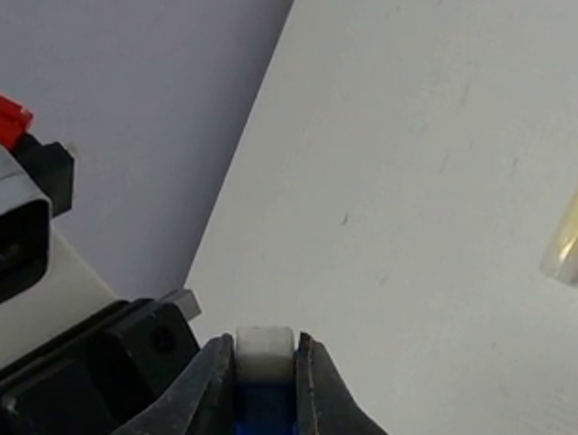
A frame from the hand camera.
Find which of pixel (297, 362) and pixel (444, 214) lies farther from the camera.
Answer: pixel (444, 214)
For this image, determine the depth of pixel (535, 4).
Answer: 54.5 cm
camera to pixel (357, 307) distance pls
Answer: 59.3 cm
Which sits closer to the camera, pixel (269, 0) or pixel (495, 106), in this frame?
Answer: pixel (495, 106)
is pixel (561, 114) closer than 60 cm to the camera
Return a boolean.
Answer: true
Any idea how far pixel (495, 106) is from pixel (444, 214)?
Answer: 8.6 cm
